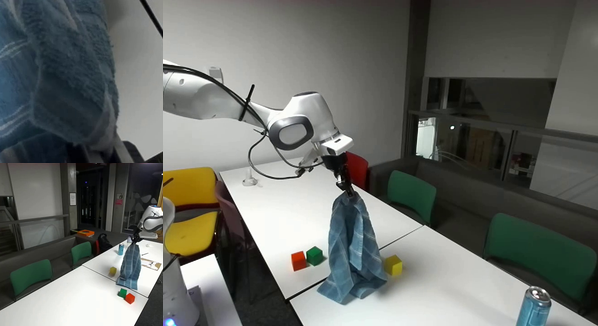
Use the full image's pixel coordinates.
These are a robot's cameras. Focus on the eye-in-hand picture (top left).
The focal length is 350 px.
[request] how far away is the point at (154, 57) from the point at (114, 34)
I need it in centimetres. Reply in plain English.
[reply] Between the point at (114, 34) and the point at (154, 57), the distance is 9.2 centimetres.
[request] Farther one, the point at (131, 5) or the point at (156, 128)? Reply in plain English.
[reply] Depth comparison of the point at (131, 5) and the point at (156, 128): the farther is the point at (156, 128).
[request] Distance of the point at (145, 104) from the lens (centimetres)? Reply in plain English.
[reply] The z-distance from the camera to the point at (145, 104) is 69.2 centimetres.
